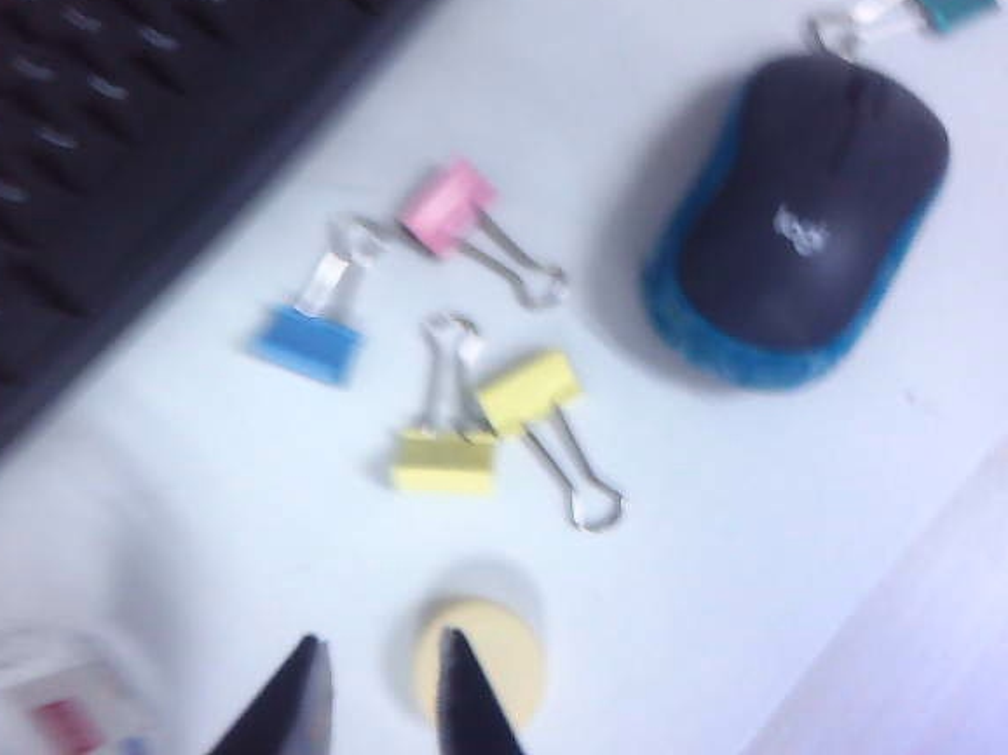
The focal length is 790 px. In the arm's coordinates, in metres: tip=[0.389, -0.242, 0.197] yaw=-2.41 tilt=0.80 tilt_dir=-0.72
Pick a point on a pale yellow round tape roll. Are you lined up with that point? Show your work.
Pale yellow round tape roll: at (506, 646)
Going straight down, the gripper lands at: (474, 611)
Offset right in the image: about 0.009 m
Offset up in the image: about -0.008 m
Image right, in the arm's axes = (cos(yaw), sin(yaw)) = (cos(-2.41), sin(-2.41)) = (-0.744, -0.668)
Image up, in the arm's axes = (-sin(yaw), cos(yaw)) = (0.668, -0.744)
Move = offset right * image right + offset up * image up = 0.009 * (-0.744, -0.668) + (-0.008) * (0.668, -0.744) = (-0.012, 0.000) m
Goal = tip + move = (0.389, -0.242) + (-0.012, 0.000) = (0.377, -0.242) m
Length of the move = sqrt((-0.012)^2 + 0.000^2) = 0.012 m
Lined up (within 0.02 m)? 0.012 < 0.02, so yes
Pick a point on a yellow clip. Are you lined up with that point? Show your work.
Yellow clip: at (525, 396)
Going straight down, the gripper lands at: (474, 611)
Offset right in the image: about 0.013 m
Offset up in the image: about 0.054 m
Image right, in the arm's axes = (cos(yaw), sin(yaw)) = (cos(-2.41), sin(-2.41)) = (-0.744, -0.668)
Image up, in the arm's axes = (-sin(yaw), cos(yaw)) = (0.668, -0.744)
Move = offset right * image right + offset up * image up = 0.013 * (-0.744, -0.668) + 0.054 * (0.668, -0.744) = (0.026, -0.049) m
Goal = tip + move = (0.389, -0.242) + (0.026, -0.049) = (0.415, -0.291) m
Length of the move = sqrt(0.026^2 + (-0.049)^2) = 0.055 m
Lined up (within 0.02 m)? 0.055 >= 0.02, so no
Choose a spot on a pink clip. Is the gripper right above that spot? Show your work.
Pink clip: at (447, 206)
Going straight down, the gripper lands at: (474, 611)
Offset right in the image: about -0.009 m
Offset up in the image: about 0.107 m
Image right, in the arm's axes = (cos(yaw), sin(yaw)) = (cos(-2.41), sin(-2.41)) = (-0.744, -0.668)
Image up, in the arm's axes = (-sin(yaw), cos(yaw)) = (0.668, -0.744)
Move = offset right * image right + offset up * image up = -0.009 * (-0.744, -0.668) + 0.107 * (0.668, -0.744) = (0.078, -0.074) m
Goal = tip + move = (0.389, -0.242) + (0.078, -0.074) = (0.467, -0.316) m
Length of the move = sqrt(0.078^2 + (-0.074)^2) = 0.108 m
Lined up (within 0.02 m)? 0.108 >= 0.02, so no
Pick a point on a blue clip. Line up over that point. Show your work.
Blue clip: at (304, 337)
Going straight down, the gripper lands at: (474, 611)
Offset right in the image: about -0.048 m
Offset up in the image: about 0.070 m
Image right, in the arm's axes = (cos(yaw), sin(yaw)) = (cos(-2.41), sin(-2.41)) = (-0.744, -0.668)
Image up, in the arm's axes = (-sin(yaw), cos(yaw)) = (0.668, -0.744)
Move = offset right * image right + offset up * image up = -0.048 * (-0.744, -0.668) + 0.070 * (0.668, -0.744) = (0.082, -0.020) m
Goal = tip + move = (0.389, -0.242) + (0.082, -0.020) = (0.471, -0.262) m
Length of the move = sqrt(0.082^2 + (-0.020)^2) = 0.084 m
Lined up to begin with (within 0.02 m)? 0.084 >= 0.02, so no
